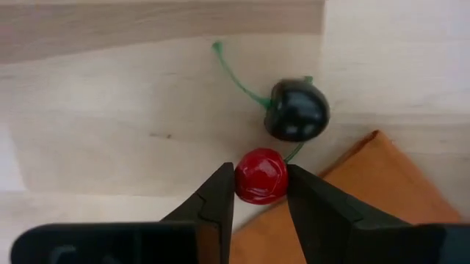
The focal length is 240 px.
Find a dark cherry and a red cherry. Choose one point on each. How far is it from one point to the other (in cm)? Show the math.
Dark cherry: at (297, 113), depth ≈ 9.1 cm
Red cherry: at (261, 169), depth ≈ 9.6 cm
Difference across the image ≈ 2.6 cm
Depth difference = 9.6 - 9.1 = 0.5 cm
Straight-line distance = sqrt(difference across the image^2 + depth difference^2) = sqrt(2.6^2 + 0.5^2) = 2.6 cm
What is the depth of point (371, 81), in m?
0.103
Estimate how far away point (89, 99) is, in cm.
11.6
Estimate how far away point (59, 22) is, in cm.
10.5
